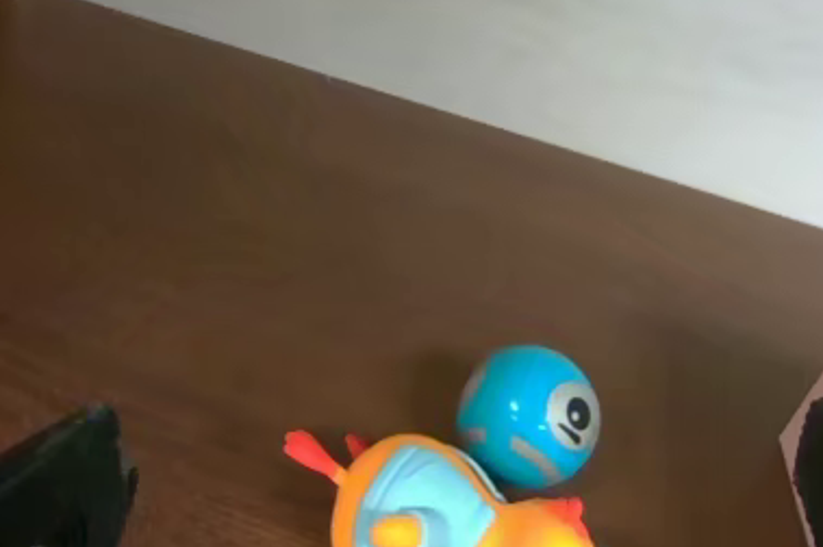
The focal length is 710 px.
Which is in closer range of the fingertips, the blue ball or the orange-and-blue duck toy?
orange-and-blue duck toy
